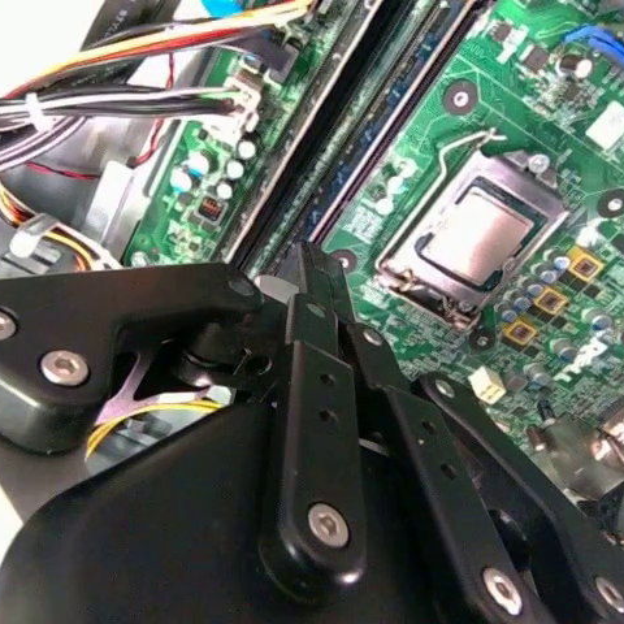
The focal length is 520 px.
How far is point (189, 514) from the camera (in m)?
0.066
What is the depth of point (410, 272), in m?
0.212
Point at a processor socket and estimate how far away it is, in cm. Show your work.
Pixel: (460, 246)
Edges: (410, 302), (528, 171)
Span in the image = √((528 - 410)² + (302 - 171)²) = 176 px
Physical span ≈ 6.7 cm
Depth = focal length × physical span / span in the image = 520 × 6.7 / 176 = 19.8 cm
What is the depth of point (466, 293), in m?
0.213
